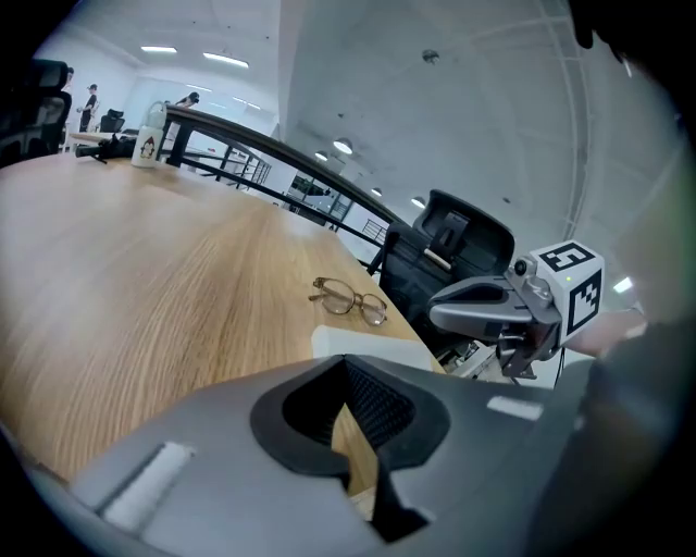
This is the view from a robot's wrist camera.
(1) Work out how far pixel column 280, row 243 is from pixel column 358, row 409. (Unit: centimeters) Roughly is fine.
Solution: 33 cm.
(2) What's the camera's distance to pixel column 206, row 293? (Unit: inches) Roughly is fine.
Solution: 5 in.
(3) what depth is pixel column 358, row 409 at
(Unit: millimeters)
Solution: 80 mm.
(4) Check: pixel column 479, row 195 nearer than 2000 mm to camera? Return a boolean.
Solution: False
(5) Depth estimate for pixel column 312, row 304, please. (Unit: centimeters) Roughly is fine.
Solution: 22 cm.
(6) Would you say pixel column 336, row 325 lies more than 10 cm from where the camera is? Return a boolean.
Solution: True
